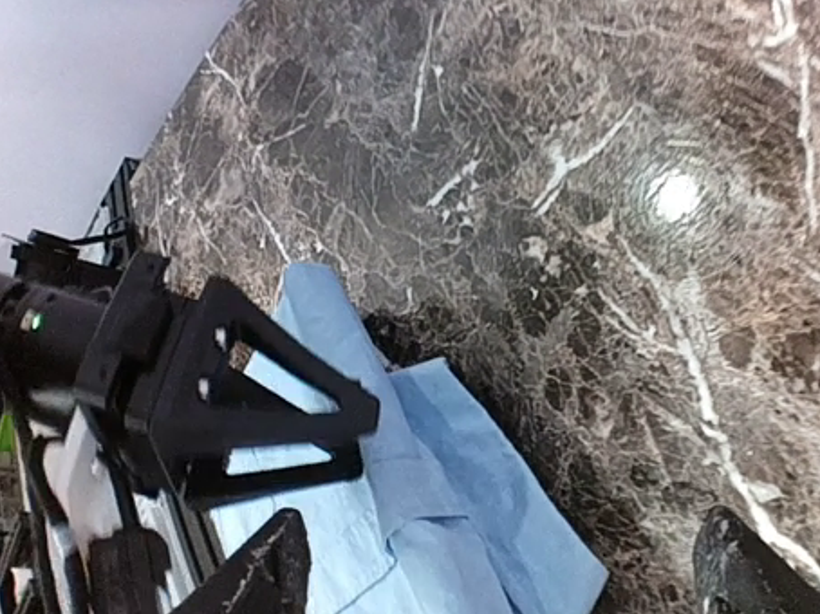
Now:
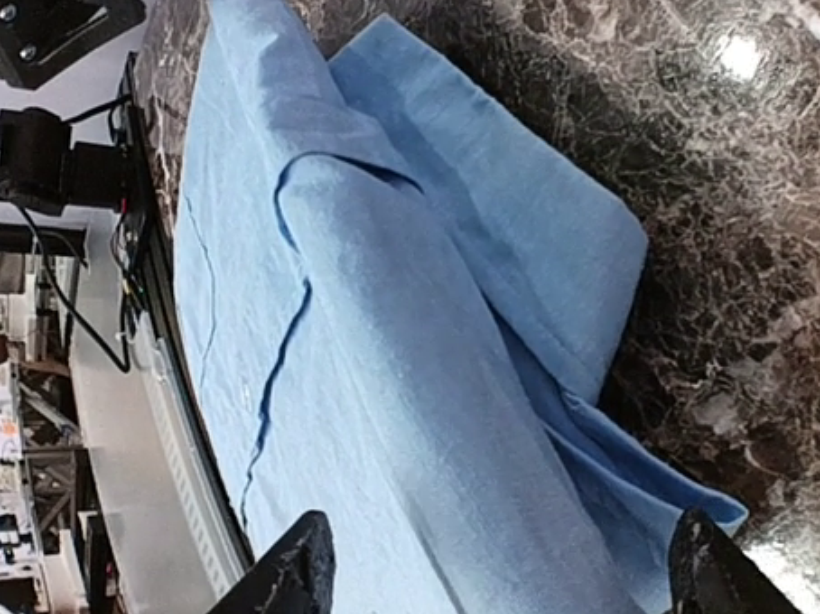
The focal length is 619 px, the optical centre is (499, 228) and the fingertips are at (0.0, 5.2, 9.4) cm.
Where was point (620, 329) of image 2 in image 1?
out of view
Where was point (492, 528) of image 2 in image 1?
out of view
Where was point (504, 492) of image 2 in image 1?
out of view
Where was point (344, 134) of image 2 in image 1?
[426, 489]
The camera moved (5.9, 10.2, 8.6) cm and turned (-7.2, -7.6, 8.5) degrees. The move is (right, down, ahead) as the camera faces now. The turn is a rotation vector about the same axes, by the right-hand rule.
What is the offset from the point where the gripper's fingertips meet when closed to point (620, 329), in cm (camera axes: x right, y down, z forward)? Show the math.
Same point in image 1: out of view, so can't triangulate
Depth by eye ≈ 14.5 cm
Right of the camera = (x - centre x) * depth / focal length = (620 - 499) * 14.5 / 619 = 2.8 cm
Down from the camera = (y - centre y) * depth / focal length = (329 - 228) * 14.5 / 619 = 2.4 cm
From the fingertips = (right, down, depth) - fingertips = (2.8, 2.4, 14.5) - (0.0, 5.2, 9.4) = (2.8, -2.8, 5.1) cm
Between the fingers? no
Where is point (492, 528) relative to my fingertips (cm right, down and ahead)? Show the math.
Same point in image 1: out of view, so can't triangulate
Depth by eye ≈ 9.3 cm
Right of the camera ≈ -0.1 cm
Down from the camera ≈ 4.9 cm
From the fingertips = (right, down, depth) - fingertips = (-0.1, 4.9, 9.3) - (0.0, 5.2, 9.4) = (-0.1, -0.3, -0.1) cm
Between the fingers? yes
